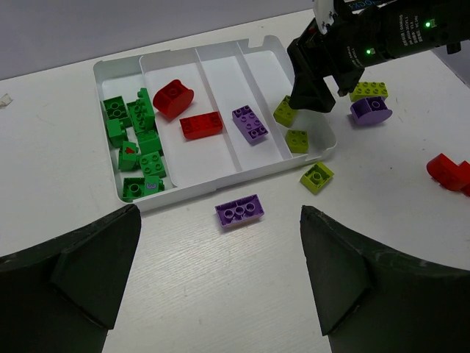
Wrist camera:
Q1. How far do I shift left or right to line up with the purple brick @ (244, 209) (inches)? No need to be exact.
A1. right by 1 inch

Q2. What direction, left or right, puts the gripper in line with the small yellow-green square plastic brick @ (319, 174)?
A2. right

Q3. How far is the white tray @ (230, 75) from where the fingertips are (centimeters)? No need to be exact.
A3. 44 centimeters

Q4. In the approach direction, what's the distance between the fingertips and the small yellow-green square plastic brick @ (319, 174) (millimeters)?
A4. 205 millimeters

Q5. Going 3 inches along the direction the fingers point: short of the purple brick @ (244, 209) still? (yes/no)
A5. yes

